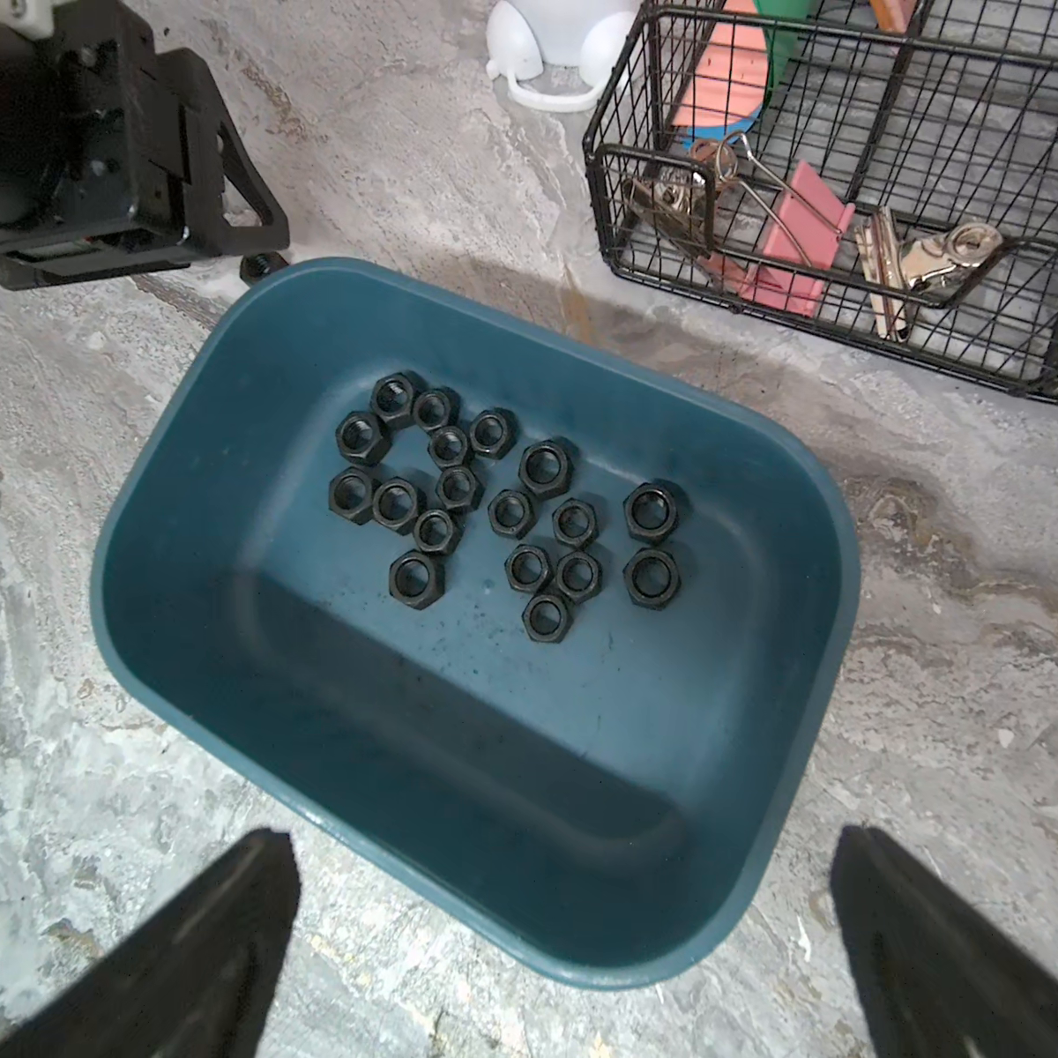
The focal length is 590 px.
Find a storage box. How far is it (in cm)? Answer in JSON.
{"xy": [168, 566], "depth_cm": 23.7}
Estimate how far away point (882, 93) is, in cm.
27.7
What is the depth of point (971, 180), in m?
0.264
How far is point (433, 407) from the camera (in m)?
0.270
